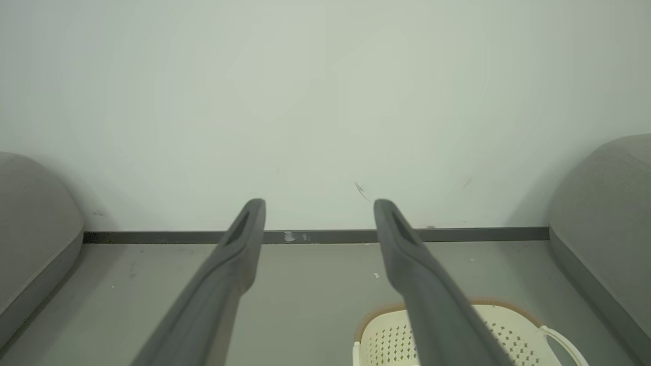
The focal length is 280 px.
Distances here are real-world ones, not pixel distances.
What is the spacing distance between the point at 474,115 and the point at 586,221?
29.9 cm

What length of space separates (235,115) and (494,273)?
70.4 centimetres

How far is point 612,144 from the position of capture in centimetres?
53.3

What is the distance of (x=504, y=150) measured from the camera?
612mm

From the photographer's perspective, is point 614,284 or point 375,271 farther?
point 375,271

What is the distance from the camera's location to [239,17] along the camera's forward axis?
19.44 inches

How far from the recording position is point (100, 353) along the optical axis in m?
0.526

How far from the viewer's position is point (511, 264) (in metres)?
0.691

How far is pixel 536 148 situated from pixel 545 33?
0.794 feet

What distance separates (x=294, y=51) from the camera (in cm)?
52.3

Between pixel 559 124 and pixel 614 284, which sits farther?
pixel 559 124

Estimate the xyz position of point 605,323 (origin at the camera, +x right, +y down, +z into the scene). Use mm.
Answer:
(557, 282, 537)

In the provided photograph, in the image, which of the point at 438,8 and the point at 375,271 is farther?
the point at 375,271

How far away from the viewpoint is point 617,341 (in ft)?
1.666

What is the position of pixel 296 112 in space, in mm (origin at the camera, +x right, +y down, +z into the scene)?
(-62, -150, 594)

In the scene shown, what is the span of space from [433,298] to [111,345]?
2.316 ft

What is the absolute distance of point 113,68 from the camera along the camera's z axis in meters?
0.554

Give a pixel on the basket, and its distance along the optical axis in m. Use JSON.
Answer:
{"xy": [382, 343], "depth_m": 0.475}
